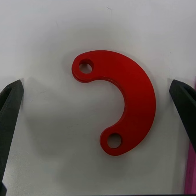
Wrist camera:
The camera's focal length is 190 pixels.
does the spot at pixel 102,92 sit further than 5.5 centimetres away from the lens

yes

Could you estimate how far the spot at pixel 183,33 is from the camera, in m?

Depth: 0.140 metres.

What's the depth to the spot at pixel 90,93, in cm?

About 12.8 centimetres.

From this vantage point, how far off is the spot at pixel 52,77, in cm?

12.8 centimetres.

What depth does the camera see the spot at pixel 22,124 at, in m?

Roughly 0.121 metres from the viewpoint.

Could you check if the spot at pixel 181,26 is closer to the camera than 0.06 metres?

no

